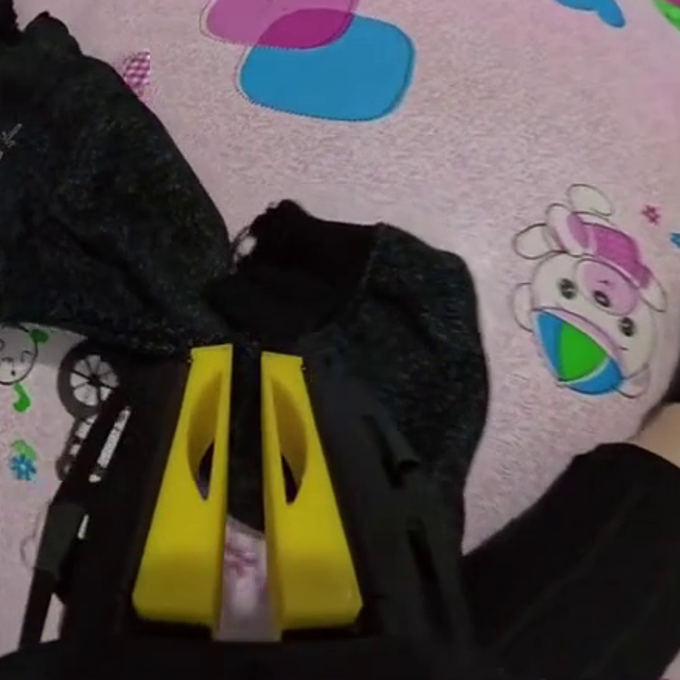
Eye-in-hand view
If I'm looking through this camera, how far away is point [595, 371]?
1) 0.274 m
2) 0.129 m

1

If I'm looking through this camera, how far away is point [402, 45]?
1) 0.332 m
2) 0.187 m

1

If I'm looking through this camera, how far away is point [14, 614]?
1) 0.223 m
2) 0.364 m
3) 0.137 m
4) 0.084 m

1

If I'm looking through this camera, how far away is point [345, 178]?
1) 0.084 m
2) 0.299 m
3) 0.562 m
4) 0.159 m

2

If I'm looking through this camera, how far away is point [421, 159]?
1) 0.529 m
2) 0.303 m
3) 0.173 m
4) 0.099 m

2

